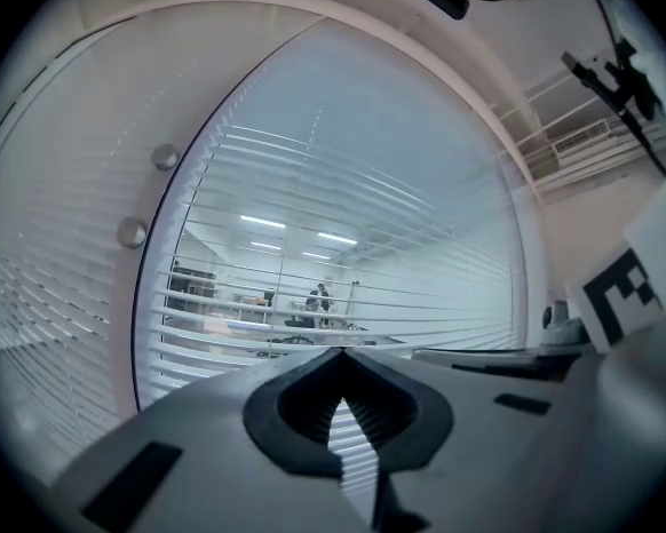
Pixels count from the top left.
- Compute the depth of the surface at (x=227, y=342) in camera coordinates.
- 17.1 centimetres.
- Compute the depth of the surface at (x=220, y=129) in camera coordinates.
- 17.8 centimetres.
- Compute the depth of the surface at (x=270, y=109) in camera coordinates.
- 20.7 centimetres.
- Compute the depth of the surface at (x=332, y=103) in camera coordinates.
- 25.3 centimetres.
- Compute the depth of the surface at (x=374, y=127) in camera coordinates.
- 28.2 centimetres.
